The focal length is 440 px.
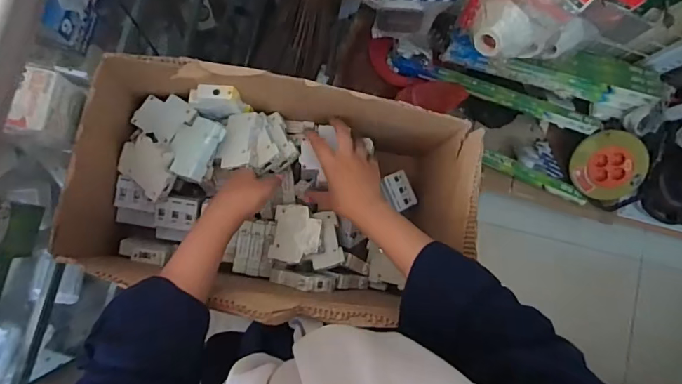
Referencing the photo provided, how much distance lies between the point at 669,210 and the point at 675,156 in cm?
17.6

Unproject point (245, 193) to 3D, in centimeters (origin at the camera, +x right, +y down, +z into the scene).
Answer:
(-10.3, 0.2, 47.8)

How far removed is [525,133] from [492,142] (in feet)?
0.342

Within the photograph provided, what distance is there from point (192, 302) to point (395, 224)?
22.6 centimetres

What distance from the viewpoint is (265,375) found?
326 mm

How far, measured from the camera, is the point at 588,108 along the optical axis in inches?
52.48

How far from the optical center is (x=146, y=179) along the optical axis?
1.835ft

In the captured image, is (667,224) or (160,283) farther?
(667,224)

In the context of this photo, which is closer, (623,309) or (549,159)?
(549,159)

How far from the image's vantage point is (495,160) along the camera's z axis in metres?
1.330

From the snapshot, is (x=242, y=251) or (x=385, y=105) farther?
(x=242, y=251)

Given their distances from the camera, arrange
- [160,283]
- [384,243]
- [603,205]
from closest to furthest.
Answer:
[160,283] → [384,243] → [603,205]

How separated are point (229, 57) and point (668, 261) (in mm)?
1621

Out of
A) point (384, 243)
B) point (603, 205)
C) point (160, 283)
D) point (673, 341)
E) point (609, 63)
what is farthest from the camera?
point (673, 341)

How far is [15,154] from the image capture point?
0.700 metres

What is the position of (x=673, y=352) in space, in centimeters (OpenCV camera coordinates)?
(121.1, 58.6, 161.7)

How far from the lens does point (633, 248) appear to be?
1.539 meters

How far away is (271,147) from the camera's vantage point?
22.61 inches

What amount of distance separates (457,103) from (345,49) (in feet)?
1.204

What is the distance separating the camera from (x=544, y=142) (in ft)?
4.564

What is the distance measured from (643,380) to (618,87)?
108.4 centimetres

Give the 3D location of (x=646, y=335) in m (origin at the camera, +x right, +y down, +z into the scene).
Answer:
(1.122, 0.529, 1.629)

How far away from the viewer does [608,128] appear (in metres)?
1.319
